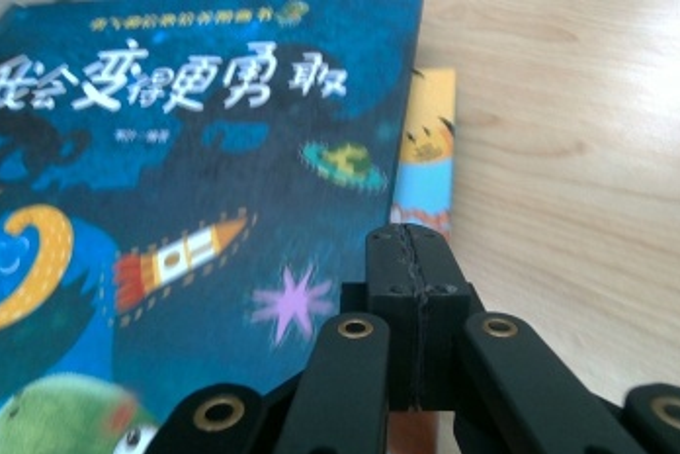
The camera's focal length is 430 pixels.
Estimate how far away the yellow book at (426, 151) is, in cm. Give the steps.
Physical span: about 1.7 cm
Endpoints: (401, 149), (451, 153)
Apparent span = sqrt((451 - 401)^2 + (153 - 149)^2) = 50 px
Depth = focal length * physical span / apparent span = 430 * 1.7 / 50 = 14.6 cm
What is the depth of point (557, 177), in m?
0.153
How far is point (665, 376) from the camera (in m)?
0.116
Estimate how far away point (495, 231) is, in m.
0.147
